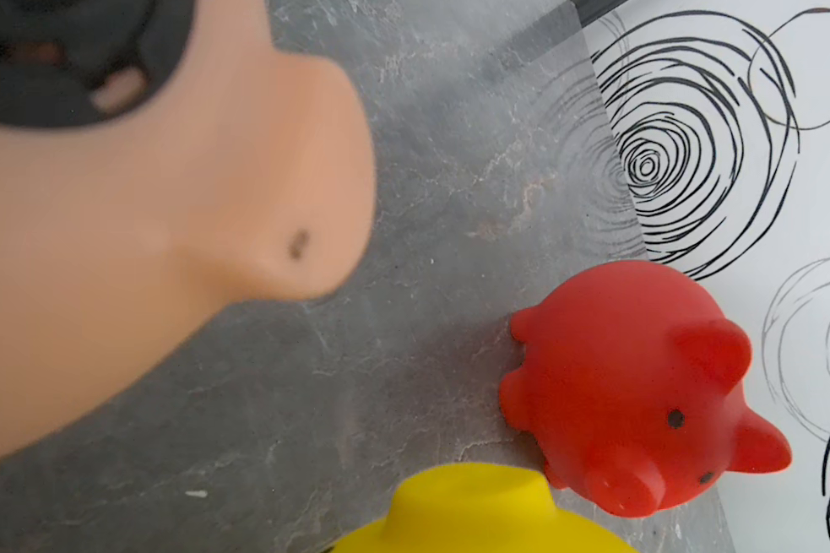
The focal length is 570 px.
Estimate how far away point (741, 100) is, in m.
0.668
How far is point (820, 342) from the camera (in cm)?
63.2
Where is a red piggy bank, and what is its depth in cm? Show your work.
Location: (624, 393)
Edge pixels: (525, 430), (751, 345)
Span in the image = √((751 − 525)² + (430 − 345)²) = 241 px
Physical span ≈ 10.2 cm
Depth = focal length × physical span ÷ span in the image = 570 × 10.2 ÷ 241 = 24.1 cm
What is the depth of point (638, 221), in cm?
67.4
